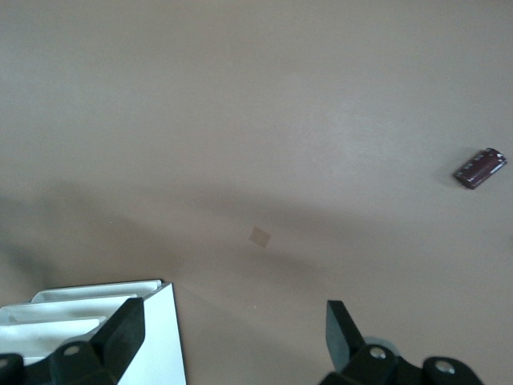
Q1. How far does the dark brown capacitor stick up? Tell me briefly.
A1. Its top is 2.5 centimeters up.

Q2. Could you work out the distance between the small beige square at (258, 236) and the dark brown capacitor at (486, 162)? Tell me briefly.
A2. That's roughly 32.7 centimeters.

